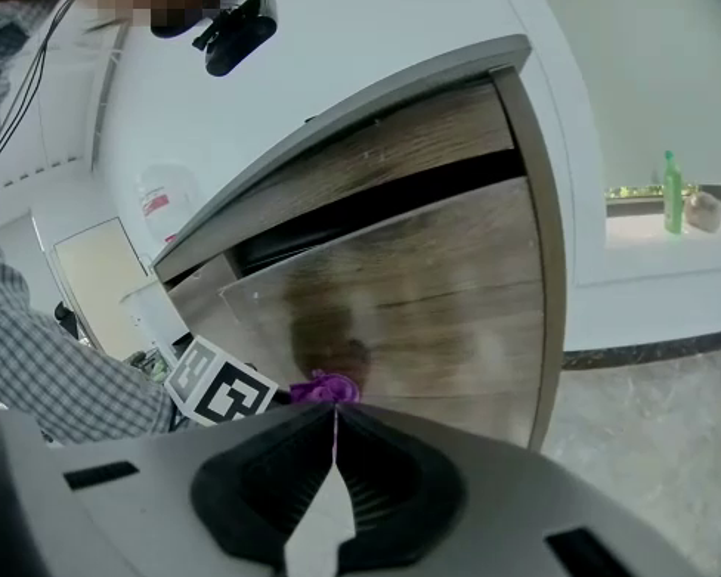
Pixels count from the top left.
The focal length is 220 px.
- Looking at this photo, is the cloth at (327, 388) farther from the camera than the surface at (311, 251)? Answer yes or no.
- Yes.
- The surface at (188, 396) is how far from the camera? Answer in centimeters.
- Roughly 14.0 cm.
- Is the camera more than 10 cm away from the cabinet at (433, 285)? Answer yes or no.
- Yes.
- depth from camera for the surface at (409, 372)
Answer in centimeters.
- Roughly 24.3 cm.
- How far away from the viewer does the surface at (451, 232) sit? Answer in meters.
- Roughly 0.169 m.
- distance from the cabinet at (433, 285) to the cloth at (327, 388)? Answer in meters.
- Roughly 0.179 m.
